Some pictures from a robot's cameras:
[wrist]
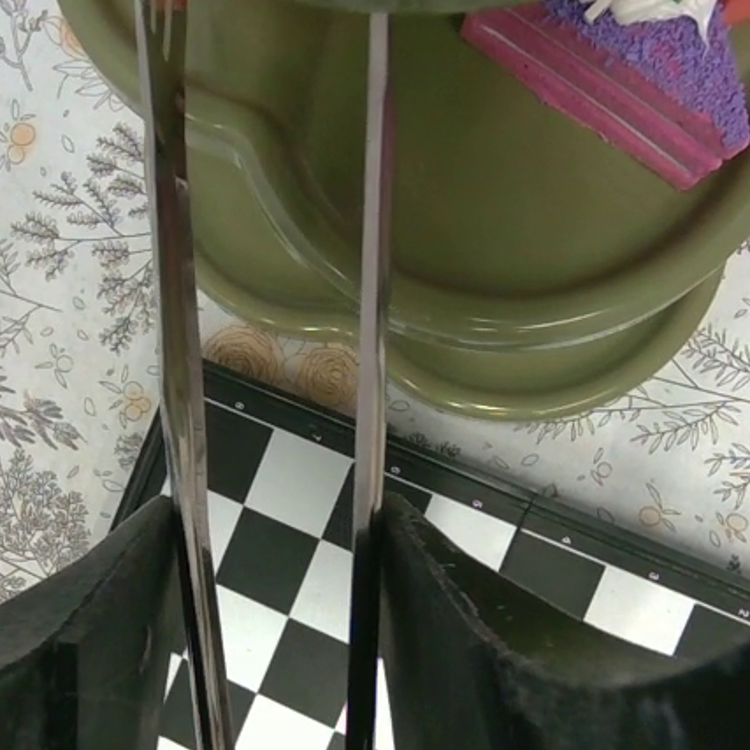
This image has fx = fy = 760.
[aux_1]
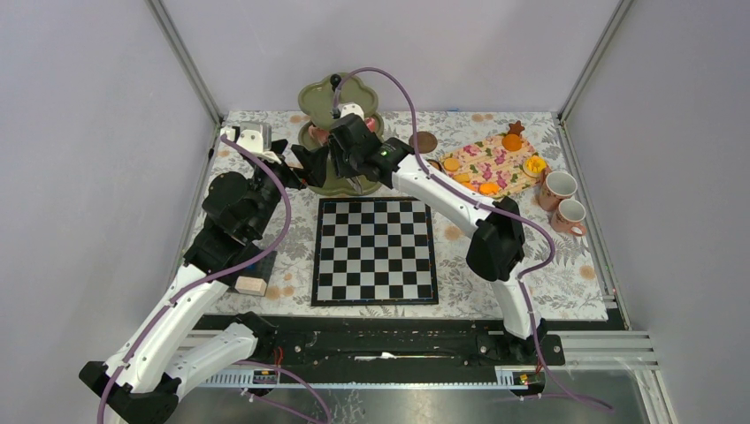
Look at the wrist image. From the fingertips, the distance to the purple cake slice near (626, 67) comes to 12 cm.
